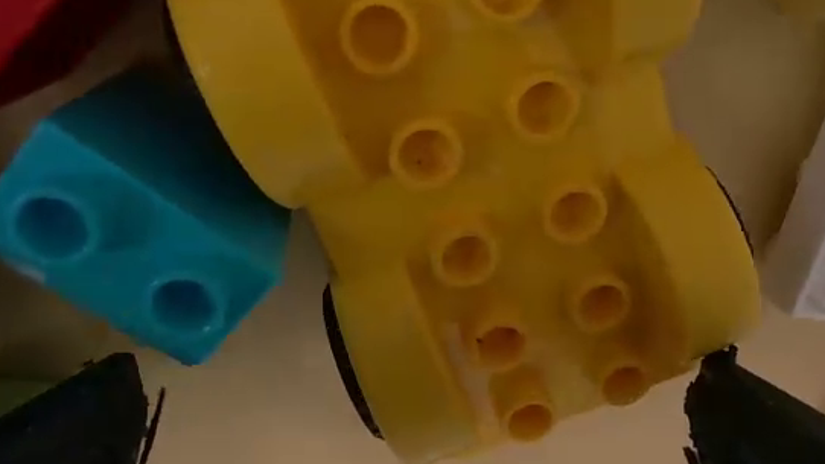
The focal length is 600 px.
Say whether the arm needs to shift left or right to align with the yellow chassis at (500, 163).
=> right
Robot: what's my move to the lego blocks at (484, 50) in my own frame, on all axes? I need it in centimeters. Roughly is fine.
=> right 1, up 5, forward 0
